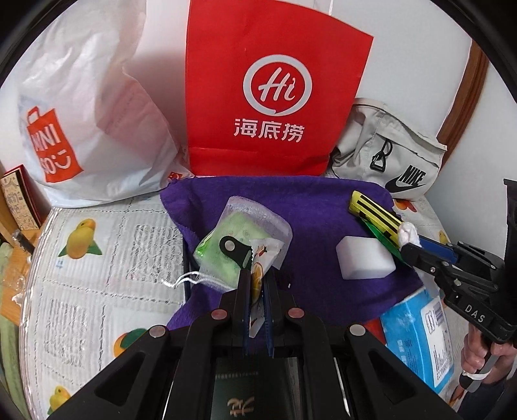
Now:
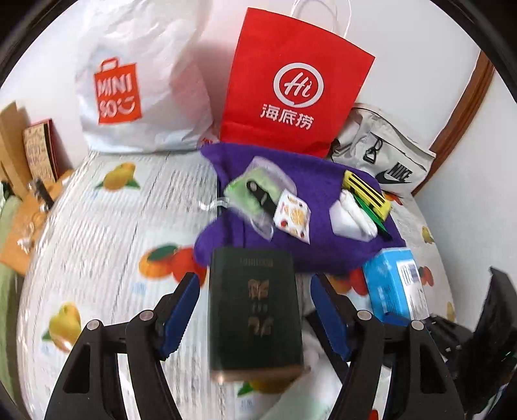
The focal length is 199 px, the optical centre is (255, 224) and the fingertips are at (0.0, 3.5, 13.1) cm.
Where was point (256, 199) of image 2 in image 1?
[235, 263]
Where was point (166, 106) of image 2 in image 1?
[106, 149]
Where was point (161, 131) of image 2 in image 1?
[111, 179]
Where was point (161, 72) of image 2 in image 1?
[83, 112]
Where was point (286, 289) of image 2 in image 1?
[276, 398]
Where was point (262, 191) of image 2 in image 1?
[244, 246]
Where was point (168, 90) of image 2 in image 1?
[99, 131]
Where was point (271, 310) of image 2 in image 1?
out of view
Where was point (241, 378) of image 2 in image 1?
out of view
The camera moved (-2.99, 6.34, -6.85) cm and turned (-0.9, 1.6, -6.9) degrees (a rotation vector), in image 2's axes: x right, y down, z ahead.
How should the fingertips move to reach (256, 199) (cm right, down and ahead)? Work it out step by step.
In image 1: (235, 263)
Lens distortion: small
Without the rotation = (235, 263) rotated by (0.9, -1.6, 6.9) degrees = (225, 257)
Parallax in y = 257 - 199 = 58 px
Pixels from centre = 257 - 224 = 33 px
Depth = (focal length × move down - pixels from centre × move ahead) / parallax = (199 × 6.34 - 33 × (-6.85)) / 58 = (1261.66 - (-226.05)) / 58 = 1487.71 / 58 = 25.7 cm
Right of the camera = (x - centre x) × depth / focal length = (256 - 255) × 25.7 / 199 = 0.1 cm
Down from the camera = (y - centre y) × depth / focal length = (199 - 224) × 25.7 / 199 = -3.2 cm
From the fingertips = (right, down, depth) - fingertips = (0.1, -3.2, 25.7) - (0.0, 3.5, 13.1) = (0.1, -6.7, 12.6) cm
Between the fingers? no
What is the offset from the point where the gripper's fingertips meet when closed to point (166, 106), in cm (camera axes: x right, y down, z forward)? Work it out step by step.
In image 1: (106, 149)
Lens distortion: too large to triangulate
Depth ≈ 21.9 cm
Right of the camera ≈ -12.3 cm
Down from the camera ≈ -16.4 cm
From the fingertips = (right, down, depth) - fingertips = (-12.3, -16.4, 21.9) - (0.0, 3.5, 13.1) = (-12.3, -19.9, 8.8) cm
Between the fingers? no
